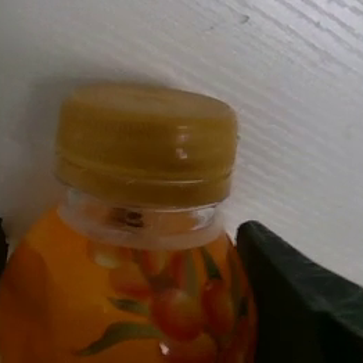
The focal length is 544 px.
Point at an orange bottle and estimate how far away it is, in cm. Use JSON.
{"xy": [124, 358], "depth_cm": 10.5}
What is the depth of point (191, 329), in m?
0.11
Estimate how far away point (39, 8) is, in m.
0.13
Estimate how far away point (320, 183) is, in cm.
15.9
